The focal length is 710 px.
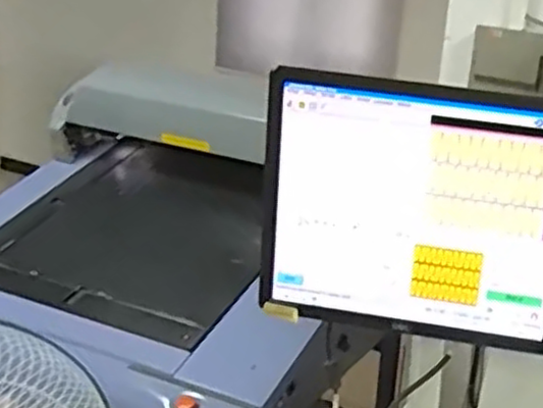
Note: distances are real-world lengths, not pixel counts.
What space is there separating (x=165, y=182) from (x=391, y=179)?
1.514m

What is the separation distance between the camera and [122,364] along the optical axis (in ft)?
5.478

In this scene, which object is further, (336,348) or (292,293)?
(336,348)

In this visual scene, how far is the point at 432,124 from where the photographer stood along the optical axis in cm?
80.9

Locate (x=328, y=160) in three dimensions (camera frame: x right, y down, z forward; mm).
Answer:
(70, -52, 866)

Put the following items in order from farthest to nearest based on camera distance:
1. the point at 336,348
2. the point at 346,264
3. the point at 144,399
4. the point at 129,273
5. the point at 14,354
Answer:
the point at 129,273, the point at 336,348, the point at 144,399, the point at 346,264, the point at 14,354

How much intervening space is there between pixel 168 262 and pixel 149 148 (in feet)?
1.349

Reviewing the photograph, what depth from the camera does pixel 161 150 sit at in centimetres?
234.4

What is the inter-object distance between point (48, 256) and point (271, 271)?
1416 mm

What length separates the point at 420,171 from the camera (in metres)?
0.829

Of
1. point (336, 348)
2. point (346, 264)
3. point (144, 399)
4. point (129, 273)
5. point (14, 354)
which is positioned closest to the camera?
point (14, 354)

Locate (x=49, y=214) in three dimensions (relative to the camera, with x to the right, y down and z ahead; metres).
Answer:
(-0.620, 0.032, 2.248)

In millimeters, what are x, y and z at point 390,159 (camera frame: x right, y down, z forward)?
(142, -53, 840)

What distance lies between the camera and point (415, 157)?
0.827 meters

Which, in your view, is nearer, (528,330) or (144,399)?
(528,330)

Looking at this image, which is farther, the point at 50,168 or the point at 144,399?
the point at 50,168

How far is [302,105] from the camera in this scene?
856 mm

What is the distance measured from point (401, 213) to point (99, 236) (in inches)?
60.47

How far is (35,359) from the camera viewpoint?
0.802 metres

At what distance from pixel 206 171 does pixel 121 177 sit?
0.312 meters

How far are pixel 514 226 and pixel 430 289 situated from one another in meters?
0.131

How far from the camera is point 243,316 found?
1.688m

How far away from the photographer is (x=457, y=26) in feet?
6.031
